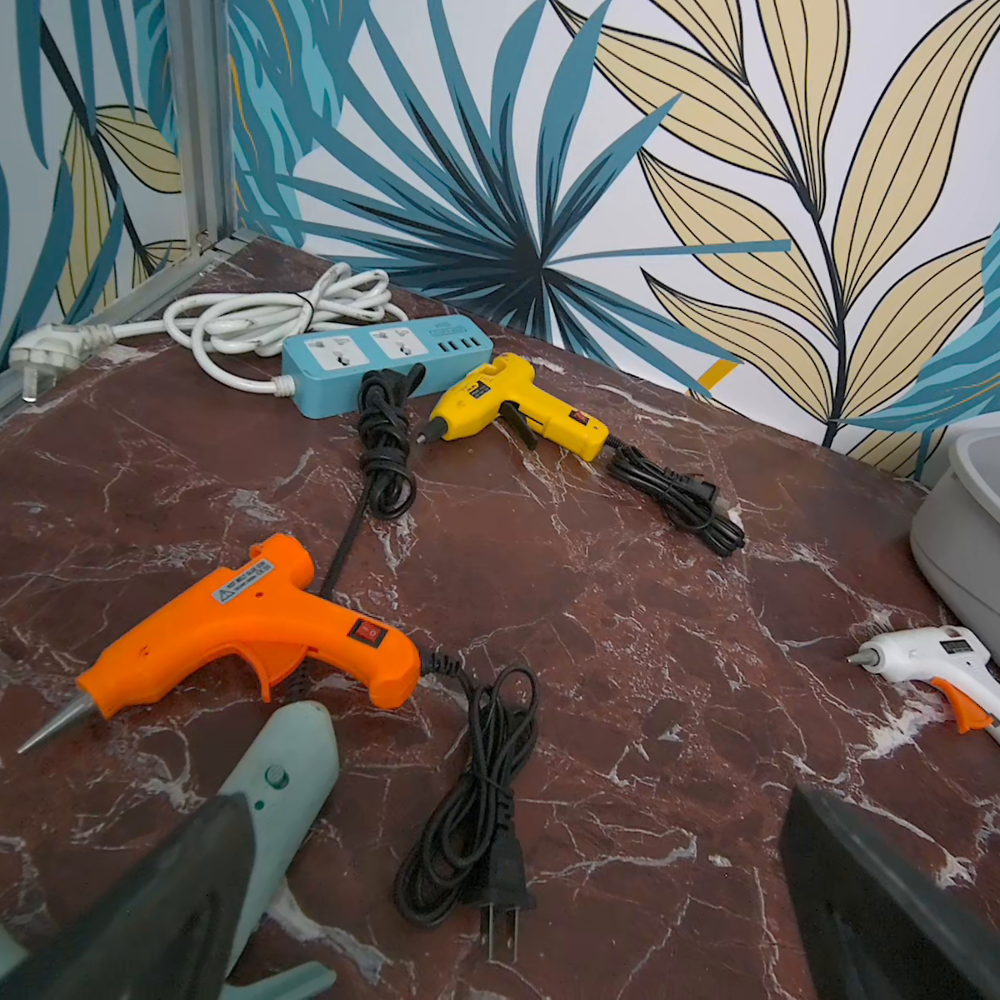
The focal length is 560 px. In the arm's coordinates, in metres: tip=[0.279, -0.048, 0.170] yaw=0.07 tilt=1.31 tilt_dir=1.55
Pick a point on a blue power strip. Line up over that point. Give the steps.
Blue power strip: at (384, 355)
Spot straight below the gripper: (364, 987)
Gap right in the image ≈ -0.054 m, ignoring height (the point only appears right of the landing spot because of the viewpoint)
Gap up in the image ≈ 0.325 m
Image right, in the arm's axes = (cos(yaw), sin(yaw)) = (cos(0.07), sin(0.07)) = (0.998, 0.070)
Image up, in the arm's axes = (-sin(yaw), cos(yaw)) = (-0.070, 0.998)
Move = gap right × image right + gap up × image up = -0.054 × (0.998, 0.070) + 0.325 × (-0.070, 0.998) = (-0.077, 0.321) m
Goal = tip + move = (0.279, -0.048) + (-0.077, 0.321) = (0.202, 0.273) m
Distance to move = √((-0.077)² + 0.321²) = 0.330 m
Already lined up (within 0.02 m)? 0.330 ≥ 0.02, so no
